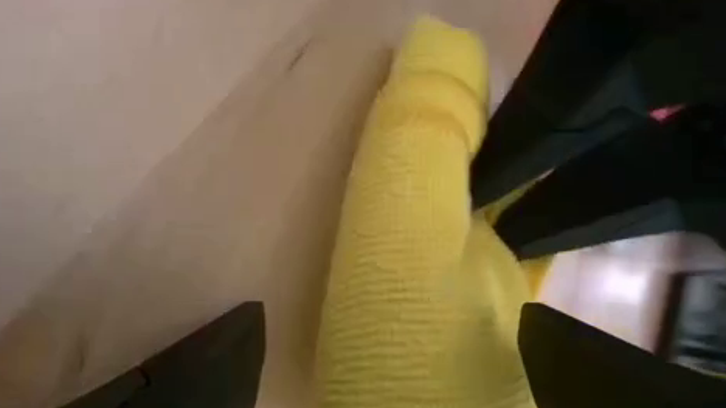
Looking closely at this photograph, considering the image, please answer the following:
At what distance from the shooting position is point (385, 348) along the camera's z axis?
0.10 metres

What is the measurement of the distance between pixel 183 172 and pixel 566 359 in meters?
0.08

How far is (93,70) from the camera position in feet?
0.26

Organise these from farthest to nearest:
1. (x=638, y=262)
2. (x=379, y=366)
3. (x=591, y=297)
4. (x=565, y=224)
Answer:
1. (x=638, y=262)
2. (x=591, y=297)
3. (x=565, y=224)
4. (x=379, y=366)

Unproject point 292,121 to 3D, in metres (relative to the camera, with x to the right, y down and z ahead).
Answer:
(-0.016, -0.018, 0.112)

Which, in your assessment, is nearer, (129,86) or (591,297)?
(129,86)

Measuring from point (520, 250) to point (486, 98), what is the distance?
0.137 feet

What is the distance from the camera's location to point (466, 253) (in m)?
0.12

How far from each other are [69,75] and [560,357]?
95mm

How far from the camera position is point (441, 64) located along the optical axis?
129mm

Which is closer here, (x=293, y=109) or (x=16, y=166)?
(x=16, y=166)

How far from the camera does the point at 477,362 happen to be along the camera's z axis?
0.345 feet

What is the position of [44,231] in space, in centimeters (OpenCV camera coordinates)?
(-4.8, 0.4, 7.4)

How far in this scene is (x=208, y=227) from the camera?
97 millimetres

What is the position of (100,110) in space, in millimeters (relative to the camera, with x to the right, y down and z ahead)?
(-42, -15, 80)

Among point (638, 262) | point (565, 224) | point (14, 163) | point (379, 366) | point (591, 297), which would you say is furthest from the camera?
point (638, 262)

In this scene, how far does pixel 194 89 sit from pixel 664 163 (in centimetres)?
12.2

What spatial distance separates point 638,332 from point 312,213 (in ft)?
1.36

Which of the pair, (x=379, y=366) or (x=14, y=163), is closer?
(x=14, y=163)

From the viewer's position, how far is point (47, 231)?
75mm

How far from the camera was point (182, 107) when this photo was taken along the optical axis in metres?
0.09

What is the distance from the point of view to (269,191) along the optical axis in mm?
108

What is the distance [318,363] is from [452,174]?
52mm
